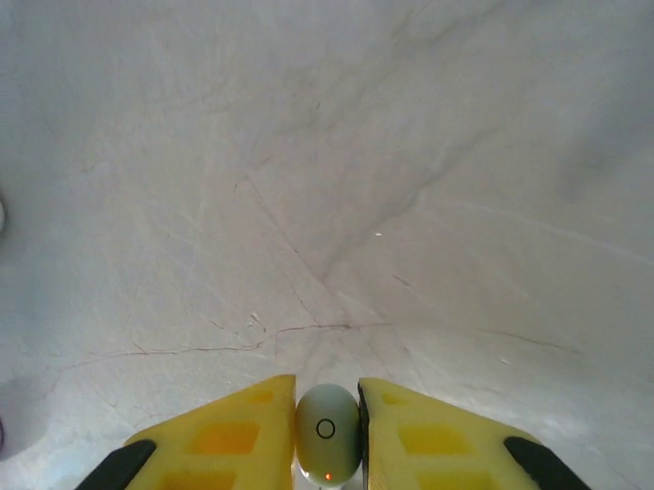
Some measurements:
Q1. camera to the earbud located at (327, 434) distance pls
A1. It's 79 mm away.

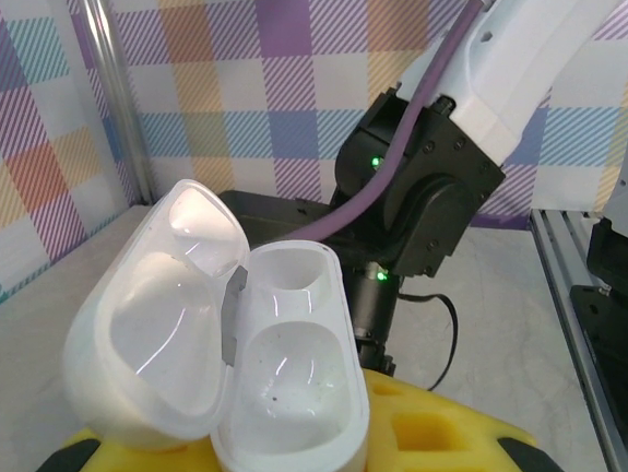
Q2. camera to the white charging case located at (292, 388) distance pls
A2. It's 64 mm away.

